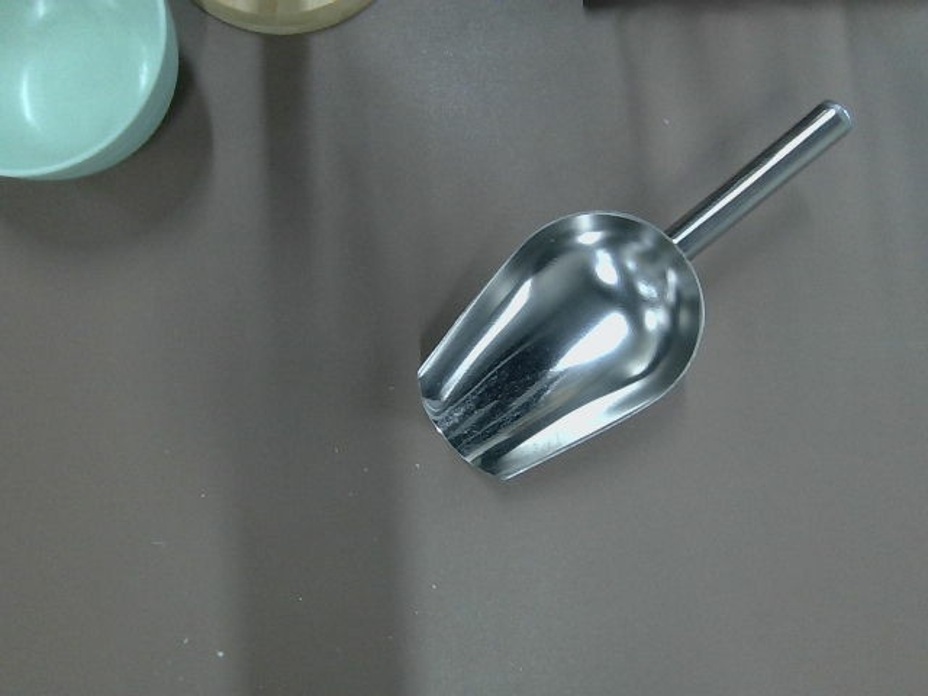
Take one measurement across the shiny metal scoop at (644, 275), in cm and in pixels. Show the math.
Actual size ≈ 7.9 cm
Endpoints: (606, 211), (693, 357)
Size in pixels = √((693 − 606)² + (357 − 211)²) = 170 px
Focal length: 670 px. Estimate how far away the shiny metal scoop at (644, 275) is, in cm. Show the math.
Distance from the camera = focal length × actual size ÷ size in pixels = 670 × 7.9 ÷ 170 = 31.1 cm
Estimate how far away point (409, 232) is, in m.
0.358
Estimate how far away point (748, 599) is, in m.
0.344
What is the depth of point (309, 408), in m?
0.355
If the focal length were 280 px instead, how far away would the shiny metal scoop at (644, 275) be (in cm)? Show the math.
Distance from the camera = focal length × actual size ÷ size in pixels = 280 × 7.9 ÷ 170 = 13.0 cm
